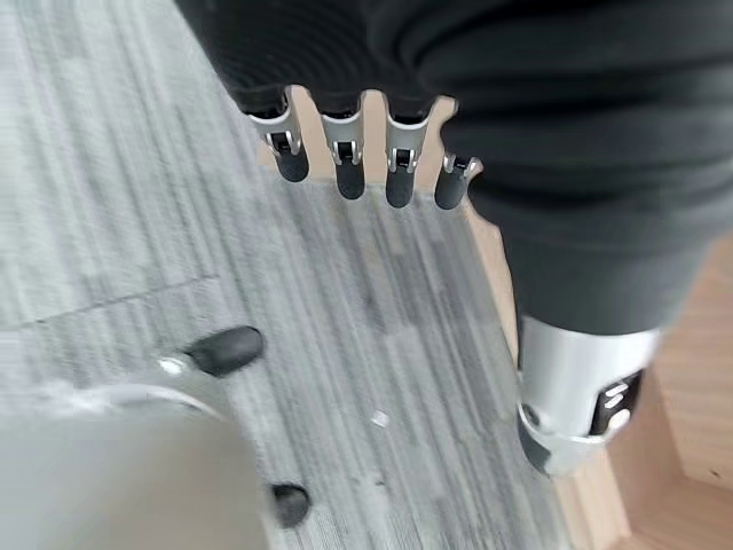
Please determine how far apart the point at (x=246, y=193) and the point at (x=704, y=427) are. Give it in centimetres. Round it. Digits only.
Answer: 105
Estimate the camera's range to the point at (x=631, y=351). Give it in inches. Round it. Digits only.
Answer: 3
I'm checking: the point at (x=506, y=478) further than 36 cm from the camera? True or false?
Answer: True.
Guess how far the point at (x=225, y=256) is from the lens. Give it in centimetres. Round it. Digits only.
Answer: 56
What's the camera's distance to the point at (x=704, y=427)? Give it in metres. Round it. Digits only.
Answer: 0.77
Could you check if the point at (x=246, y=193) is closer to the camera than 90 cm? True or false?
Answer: True.
